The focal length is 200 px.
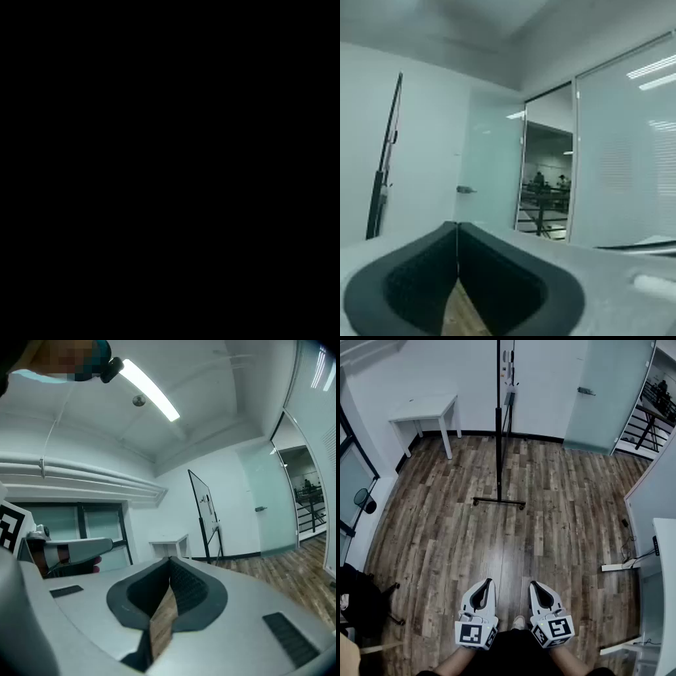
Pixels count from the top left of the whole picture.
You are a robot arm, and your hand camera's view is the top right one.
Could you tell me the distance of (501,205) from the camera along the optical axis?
269.3 cm

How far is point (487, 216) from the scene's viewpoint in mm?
2589

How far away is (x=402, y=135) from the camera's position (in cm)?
201.1

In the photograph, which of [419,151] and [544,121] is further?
[544,121]

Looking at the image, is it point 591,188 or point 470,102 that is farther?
point 470,102

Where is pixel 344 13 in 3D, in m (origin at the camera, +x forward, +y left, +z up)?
(1.516, 2.103, 2.027)

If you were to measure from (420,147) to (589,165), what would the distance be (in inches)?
71.71

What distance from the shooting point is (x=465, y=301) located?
69.84 inches

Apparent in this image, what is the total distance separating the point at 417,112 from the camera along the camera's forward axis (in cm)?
209.6

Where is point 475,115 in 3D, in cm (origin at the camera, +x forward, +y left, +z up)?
(248.7, 41.3, 67.9)

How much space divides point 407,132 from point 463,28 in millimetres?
1891

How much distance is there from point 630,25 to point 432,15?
8.499 ft

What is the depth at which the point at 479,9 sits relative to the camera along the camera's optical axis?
2.267m

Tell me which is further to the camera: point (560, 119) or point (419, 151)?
point (560, 119)

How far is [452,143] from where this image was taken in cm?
233.7

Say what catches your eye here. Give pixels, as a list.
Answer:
- whiteboard [387, 157]

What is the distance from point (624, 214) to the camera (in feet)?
5.414

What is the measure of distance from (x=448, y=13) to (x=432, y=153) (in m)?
2.150
